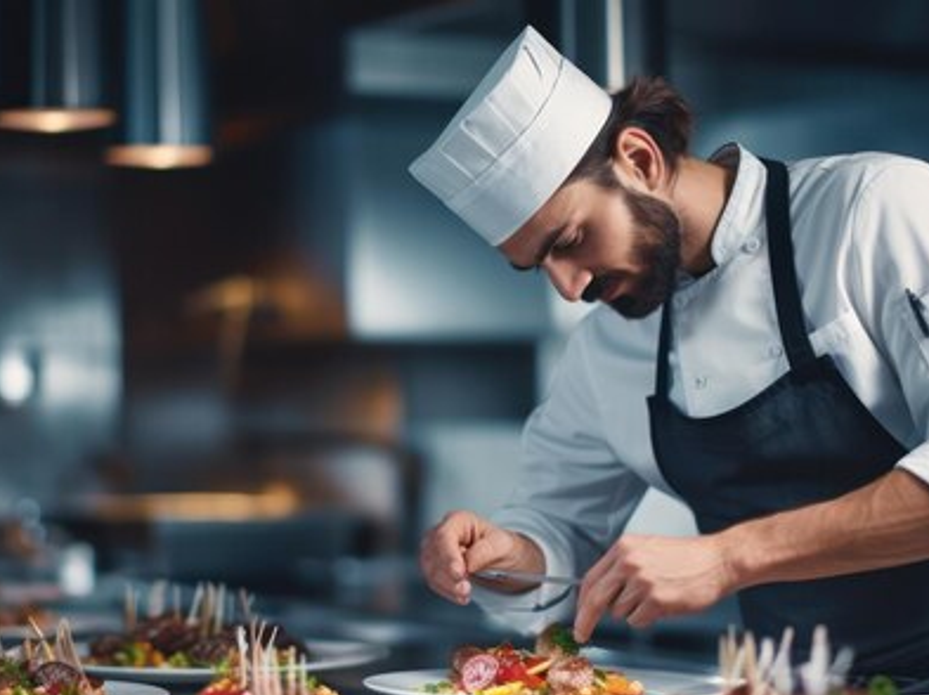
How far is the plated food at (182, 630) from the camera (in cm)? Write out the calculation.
Edge pixels: (88, 646), (305, 646)
Physical size ~ 32.1 cm
Size in the image = 305 - 88 = 217 px
Focal length ~ 2020 px
Distance = focal length * physical size / size in the image = 2020 * 32.1 / 217 = 298.8 cm
